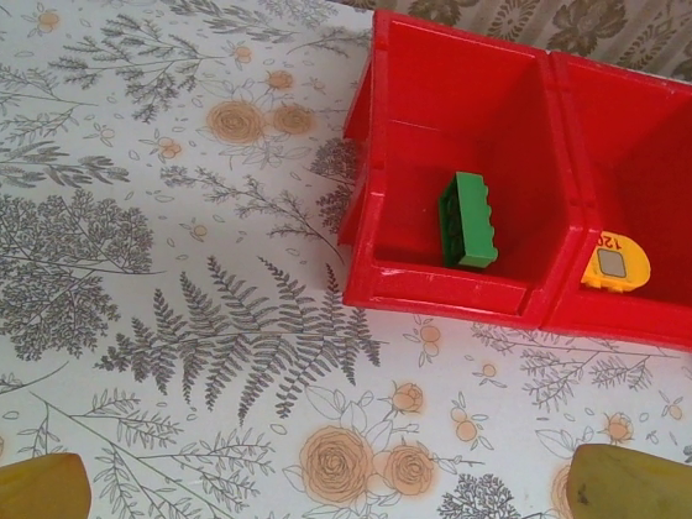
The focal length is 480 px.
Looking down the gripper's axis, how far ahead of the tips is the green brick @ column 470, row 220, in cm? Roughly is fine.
about 22 cm
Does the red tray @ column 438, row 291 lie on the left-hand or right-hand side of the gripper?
right
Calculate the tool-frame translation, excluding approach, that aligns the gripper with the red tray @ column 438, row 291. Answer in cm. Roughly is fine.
right 6 cm, down 4 cm
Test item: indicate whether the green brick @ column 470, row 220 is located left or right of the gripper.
right
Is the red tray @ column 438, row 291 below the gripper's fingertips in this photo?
no
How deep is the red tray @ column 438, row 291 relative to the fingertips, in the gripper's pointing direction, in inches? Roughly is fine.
about 7 in
